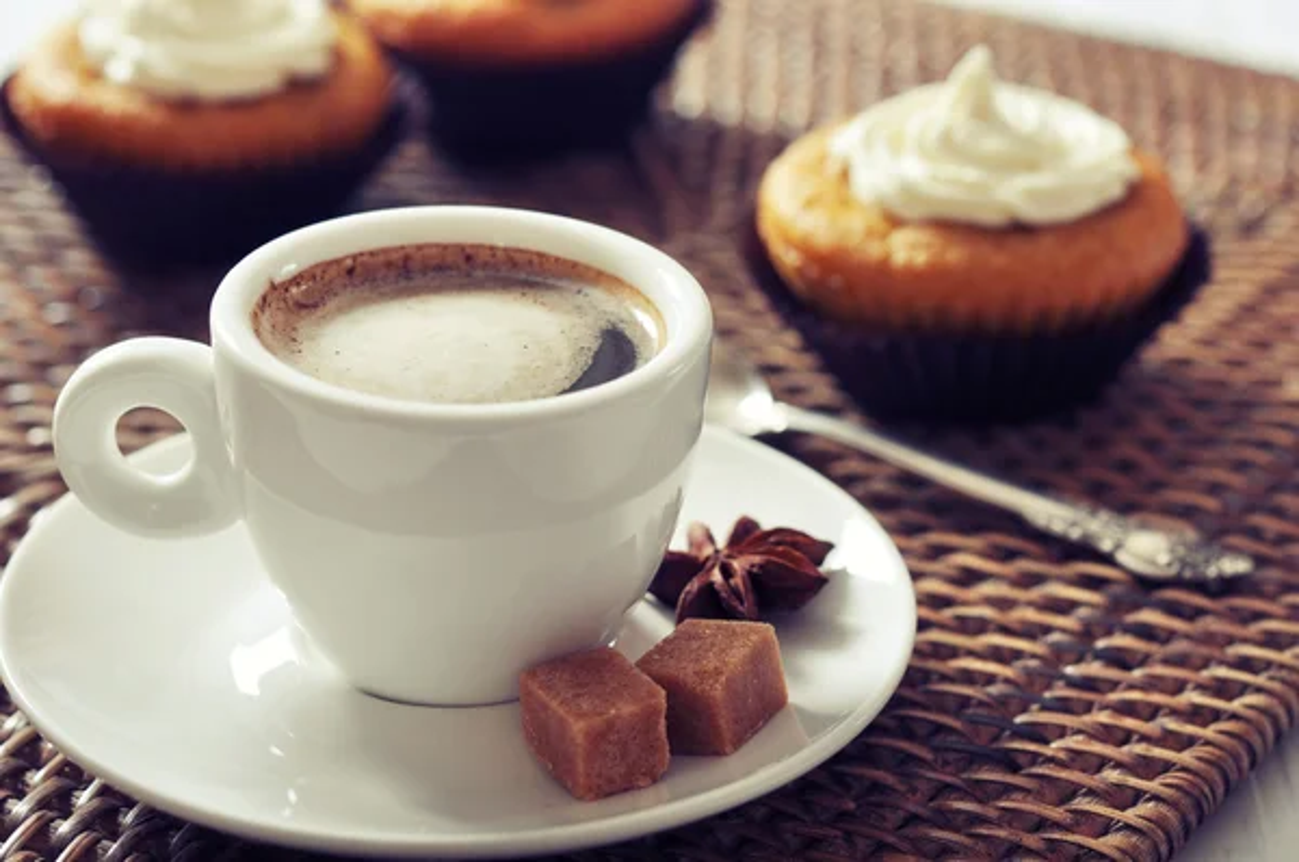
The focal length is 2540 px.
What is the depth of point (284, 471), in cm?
31.9
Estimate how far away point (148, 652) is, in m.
0.330
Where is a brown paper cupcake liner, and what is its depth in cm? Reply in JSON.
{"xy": [983, 356], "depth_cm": 42.1}
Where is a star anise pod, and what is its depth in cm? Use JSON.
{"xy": [741, 572], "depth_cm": 34.6}
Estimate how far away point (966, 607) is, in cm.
37.6
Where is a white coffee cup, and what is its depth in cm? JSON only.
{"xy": [412, 479], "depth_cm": 31.0}
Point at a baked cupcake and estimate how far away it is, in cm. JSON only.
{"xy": [977, 247], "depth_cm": 41.6}
